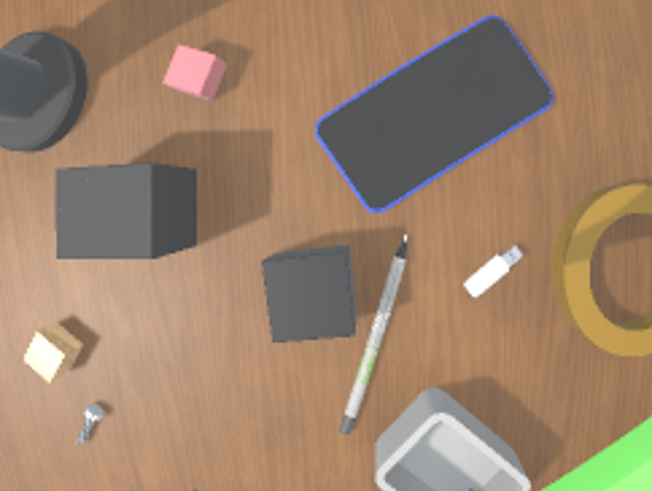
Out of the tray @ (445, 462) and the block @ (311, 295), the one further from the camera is the tray.
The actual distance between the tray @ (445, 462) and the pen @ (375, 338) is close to 11 cm.
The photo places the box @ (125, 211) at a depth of 27 cm.
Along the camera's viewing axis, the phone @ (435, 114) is 31 cm out.
